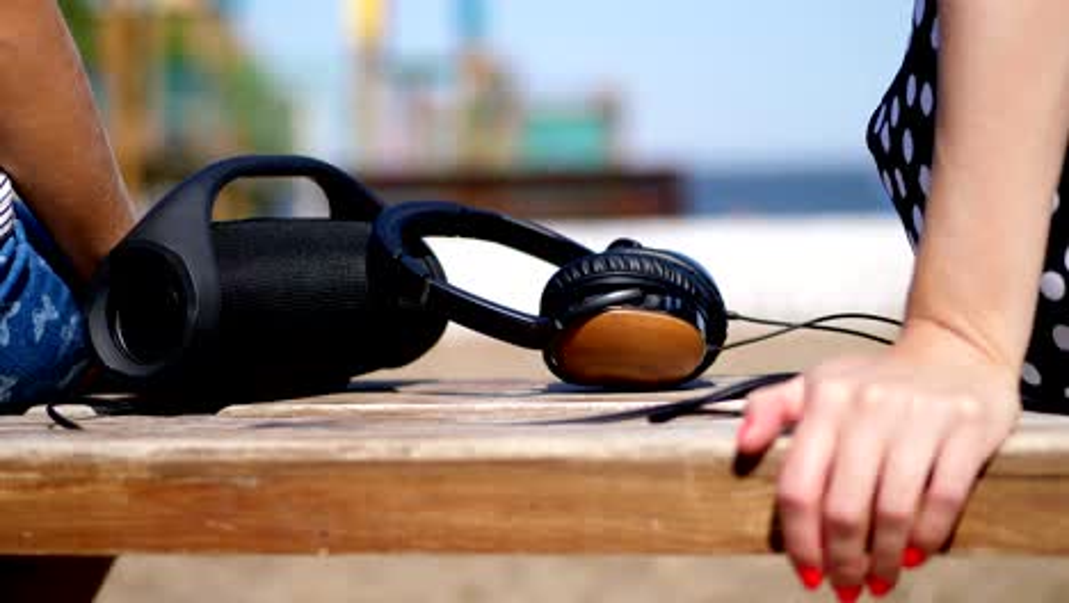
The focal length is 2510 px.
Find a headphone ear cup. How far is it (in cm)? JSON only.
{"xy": [633, 325], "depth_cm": 120.9}
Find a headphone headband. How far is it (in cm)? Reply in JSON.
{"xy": [473, 227], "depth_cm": 137.4}
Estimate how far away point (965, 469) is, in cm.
90.2
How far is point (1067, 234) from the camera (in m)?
1.093
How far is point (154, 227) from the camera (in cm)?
119.2
